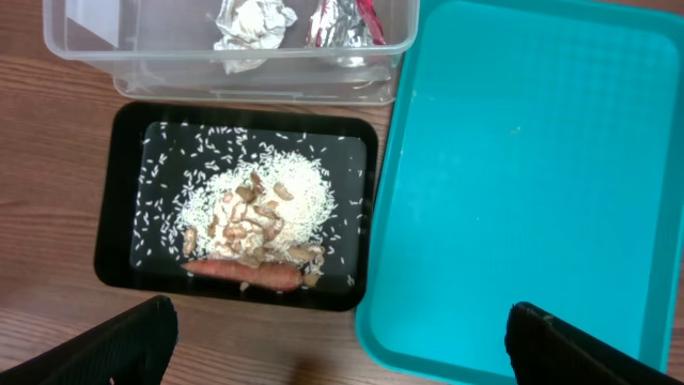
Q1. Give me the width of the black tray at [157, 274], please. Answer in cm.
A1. About 19.6 cm.

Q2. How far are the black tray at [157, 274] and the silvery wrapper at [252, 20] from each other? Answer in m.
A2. About 0.284 m, straight-line.

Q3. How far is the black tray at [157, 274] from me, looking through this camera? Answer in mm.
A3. About 372 mm from the camera.

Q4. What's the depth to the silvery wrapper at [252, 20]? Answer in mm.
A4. Its depth is about 348 mm.

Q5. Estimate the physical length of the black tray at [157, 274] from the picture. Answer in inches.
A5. 10.8 in end to end.

